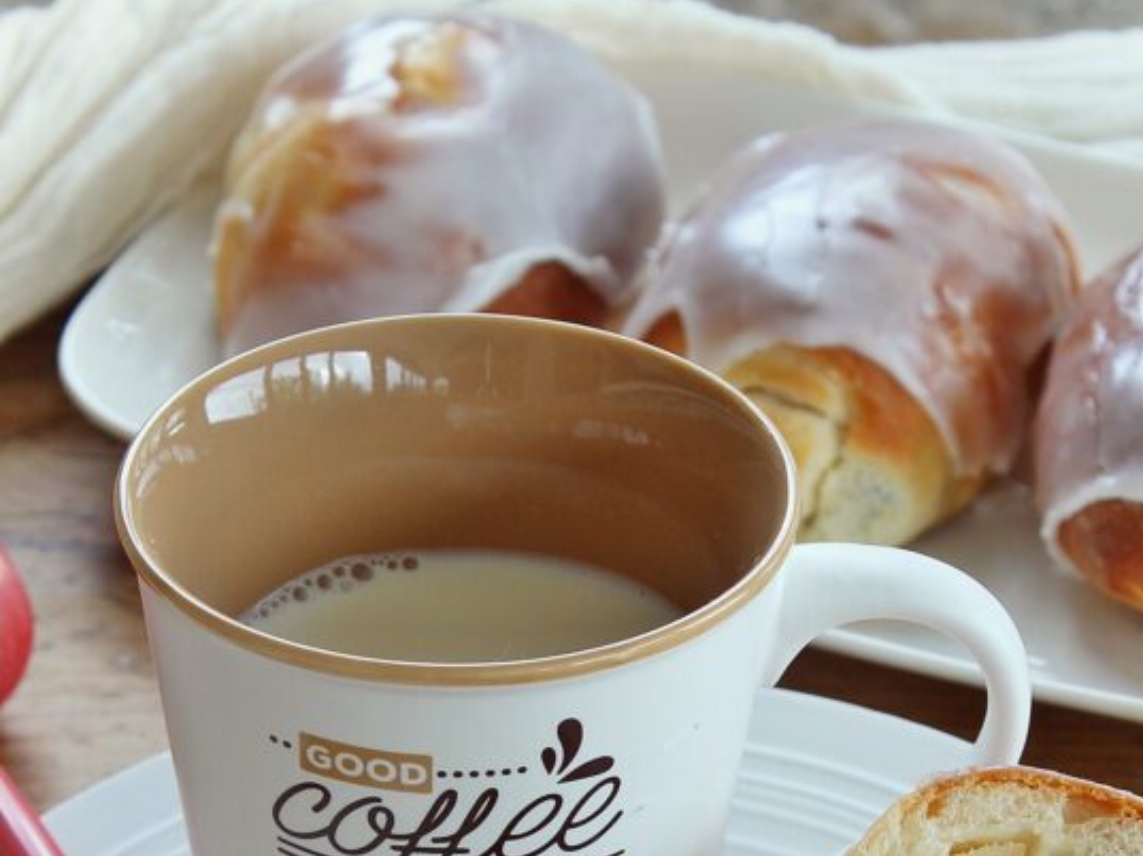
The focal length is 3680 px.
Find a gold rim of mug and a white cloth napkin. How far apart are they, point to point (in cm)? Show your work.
Gold rim of mug: pixel (460, 673), depth ≈ 46.5 cm
White cloth napkin: pixel (1018, 81), depth ≈ 89.5 cm
Gap across the image ≈ 18.4 cm
Depth gap = 89.5 − 46.5 = 43.0 cm
Distance = √(gap across the image² + depth gap²) = √(18.4² + 43.0²) = 46.8 cm
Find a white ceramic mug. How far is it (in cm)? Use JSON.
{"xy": [490, 780], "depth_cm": 47.5}
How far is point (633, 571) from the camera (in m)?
0.545
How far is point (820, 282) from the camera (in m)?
0.698
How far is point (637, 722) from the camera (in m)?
0.482
